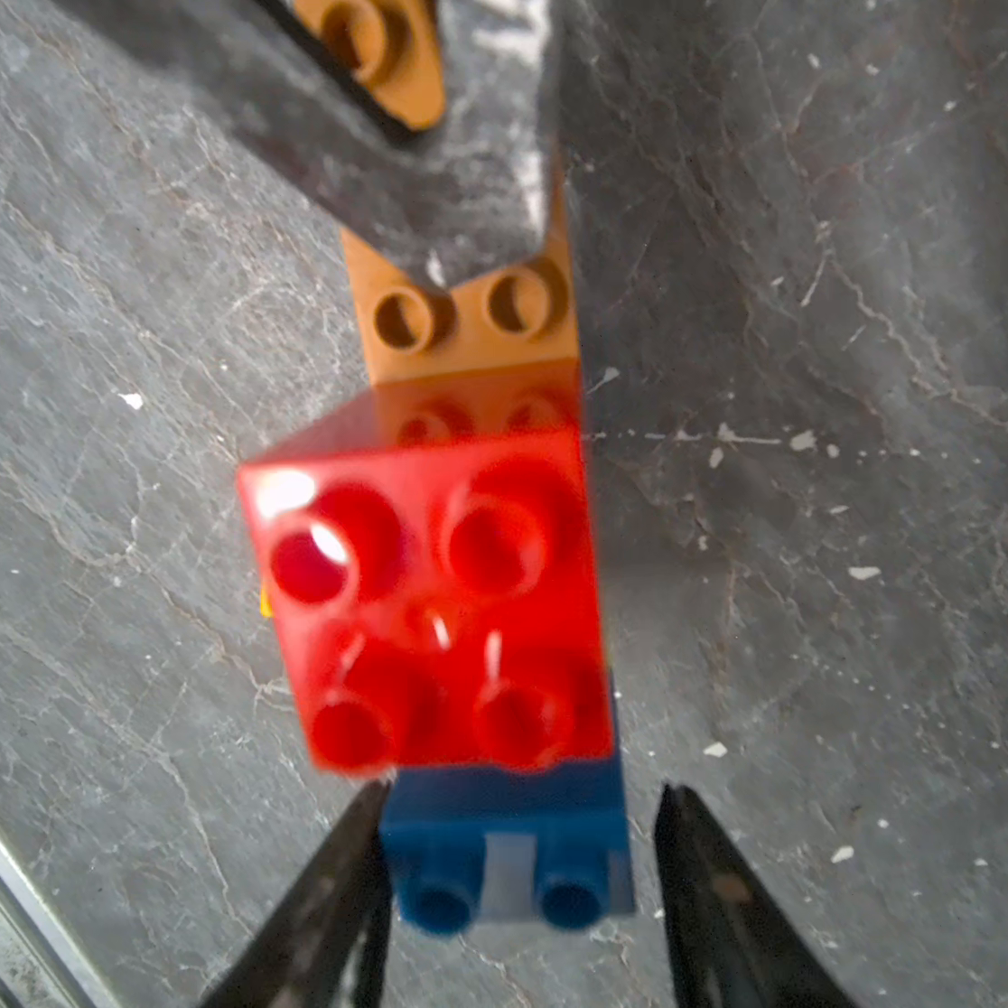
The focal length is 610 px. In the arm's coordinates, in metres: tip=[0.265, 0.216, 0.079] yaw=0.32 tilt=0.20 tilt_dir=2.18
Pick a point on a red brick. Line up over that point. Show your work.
Red brick: at (441, 601)
Spot straight below the gripper: (537, 815)
Error right in the picture: about -0.008 m
Error up in the picture: about 0.048 m
Picture right, in the arm's axes = (cos(yaw), sin(yaw)) = (cos(0.32), sin(0.32)) = (0.949, 0.315)
Picture up, in the arm's axes = (-sin(yaw), cos(yaw)) = (-0.315, 0.949)
Move = error right * picture right + error up * picture up = -0.008 * (0.949, 0.315) + 0.048 * (-0.315, 0.949) = (-0.023, 0.043) m
Goal = tip + move = (0.265, 0.216) + (-0.023, 0.043) = (0.242, 0.259) m
Length of the move = sqrt((-0.023)^2 + 0.043^2) = 0.049 m
Lined up before the move (within 0.02 m)? 0.049 >= 0.02, so no
